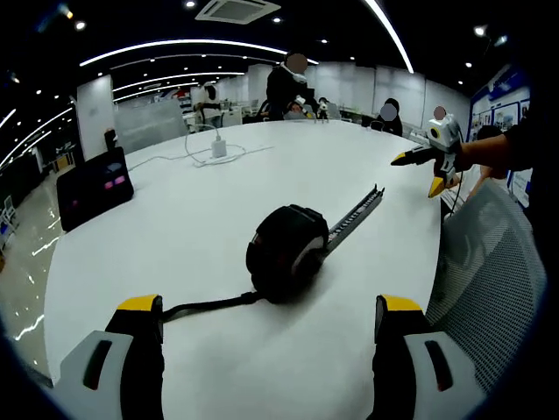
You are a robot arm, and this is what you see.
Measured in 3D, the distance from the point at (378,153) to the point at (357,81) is 580.9 centimeters.
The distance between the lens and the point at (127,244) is 22.3 centimeters.
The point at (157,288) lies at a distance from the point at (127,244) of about 12.1 centimeters.
